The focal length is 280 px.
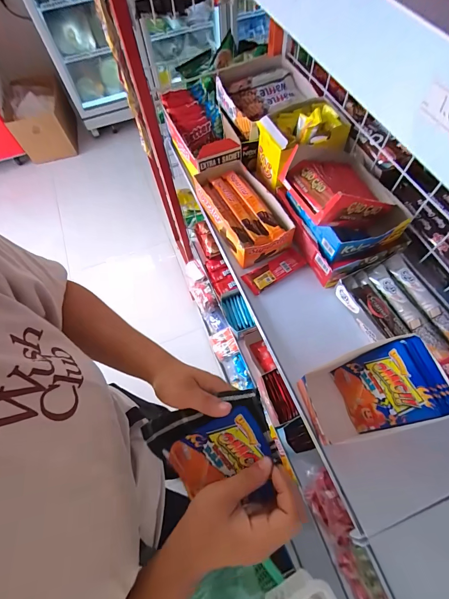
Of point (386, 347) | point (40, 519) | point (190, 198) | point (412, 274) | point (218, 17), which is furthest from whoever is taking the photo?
point (218, 17)

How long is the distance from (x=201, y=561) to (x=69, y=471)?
13.7cm

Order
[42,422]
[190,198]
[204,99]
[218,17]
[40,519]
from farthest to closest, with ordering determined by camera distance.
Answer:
[218,17] > [190,198] > [204,99] > [42,422] > [40,519]

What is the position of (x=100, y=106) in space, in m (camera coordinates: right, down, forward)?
(-0.874, -1.359, 2.080)

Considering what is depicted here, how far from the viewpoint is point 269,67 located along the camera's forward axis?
2.116ft

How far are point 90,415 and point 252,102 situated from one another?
0.66 metres

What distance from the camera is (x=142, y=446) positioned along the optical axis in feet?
1.31

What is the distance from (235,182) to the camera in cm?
58.2

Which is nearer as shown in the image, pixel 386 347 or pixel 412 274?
pixel 386 347

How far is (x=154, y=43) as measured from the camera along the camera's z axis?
220.6 centimetres

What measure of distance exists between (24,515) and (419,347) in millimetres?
414

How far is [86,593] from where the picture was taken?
0.19 meters

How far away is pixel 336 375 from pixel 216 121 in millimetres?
579

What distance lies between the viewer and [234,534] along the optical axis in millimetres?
240

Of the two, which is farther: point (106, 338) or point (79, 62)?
point (79, 62)

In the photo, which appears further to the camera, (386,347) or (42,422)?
(386,347)

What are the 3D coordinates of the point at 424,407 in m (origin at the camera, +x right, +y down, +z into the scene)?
(0.238, 0.129, 0.328)

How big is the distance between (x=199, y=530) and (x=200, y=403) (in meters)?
0.11

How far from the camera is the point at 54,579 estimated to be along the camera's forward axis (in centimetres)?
17.9

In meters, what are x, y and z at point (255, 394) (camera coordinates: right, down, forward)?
(0.033, 0.101, 0.295)

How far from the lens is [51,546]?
0.612ft

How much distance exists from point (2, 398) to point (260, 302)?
1.272ft

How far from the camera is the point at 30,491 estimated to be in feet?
0.63
